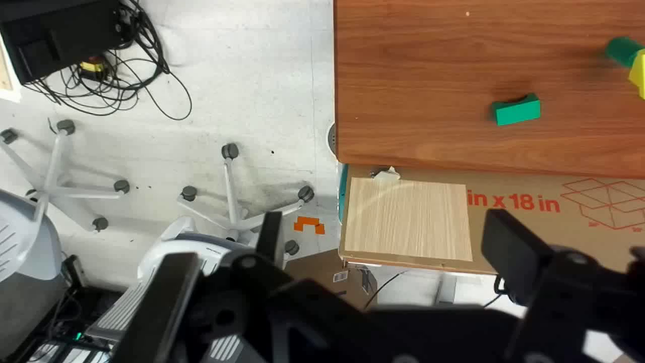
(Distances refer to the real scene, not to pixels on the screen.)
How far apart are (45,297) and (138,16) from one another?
7.176 ft

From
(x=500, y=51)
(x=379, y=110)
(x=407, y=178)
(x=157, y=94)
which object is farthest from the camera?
(x=157, y=94)

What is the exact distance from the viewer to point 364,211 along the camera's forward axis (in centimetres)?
73.8

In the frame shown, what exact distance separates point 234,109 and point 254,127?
0.120 metres

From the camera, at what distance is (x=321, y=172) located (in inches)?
72.15

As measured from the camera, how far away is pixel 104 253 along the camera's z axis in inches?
99.88

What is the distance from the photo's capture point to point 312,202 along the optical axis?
76.48 inches

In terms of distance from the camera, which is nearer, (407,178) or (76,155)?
(407,178)

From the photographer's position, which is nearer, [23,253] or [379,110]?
[379,110]

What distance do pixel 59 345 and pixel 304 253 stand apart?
1.872 meters

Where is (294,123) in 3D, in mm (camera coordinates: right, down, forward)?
(-131, -273, 1692)

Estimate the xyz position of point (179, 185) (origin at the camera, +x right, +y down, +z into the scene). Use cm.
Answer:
(-78.8, 1.6, 203.0)

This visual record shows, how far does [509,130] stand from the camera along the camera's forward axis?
0.625 meters

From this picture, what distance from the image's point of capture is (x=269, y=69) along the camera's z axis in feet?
5.078

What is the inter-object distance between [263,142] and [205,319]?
171.1cm

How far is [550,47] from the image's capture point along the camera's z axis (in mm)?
540

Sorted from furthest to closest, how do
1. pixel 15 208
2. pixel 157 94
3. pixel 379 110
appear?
1. pixel 157 94
2. pixel 15 208
3. pixel 379 110

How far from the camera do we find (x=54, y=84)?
1.751m

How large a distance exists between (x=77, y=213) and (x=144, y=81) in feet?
3.447

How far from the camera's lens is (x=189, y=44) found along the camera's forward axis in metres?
1.533

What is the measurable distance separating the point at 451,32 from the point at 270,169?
4.623ft

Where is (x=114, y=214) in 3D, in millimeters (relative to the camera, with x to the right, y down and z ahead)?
(-1285, 194, 2274)

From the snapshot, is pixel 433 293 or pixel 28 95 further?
pixel 433 293
